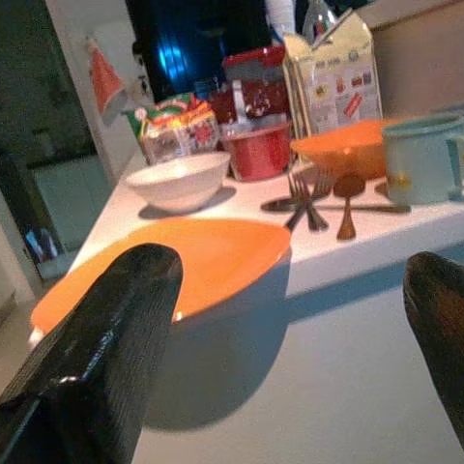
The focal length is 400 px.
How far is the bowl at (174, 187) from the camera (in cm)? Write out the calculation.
Real size ~ 12.3 cm
Endpoints: (143, 197), (227, 171)
Size in the image = sqrt((227 - 143)**2 + (197 - 171)**2) = 88 px
Depth = focal length * real size / size in the image = 400 * 12.3 / 88 = 55.9 cm
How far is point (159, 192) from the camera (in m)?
0.546
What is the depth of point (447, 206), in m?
0.400
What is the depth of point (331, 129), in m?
0.689
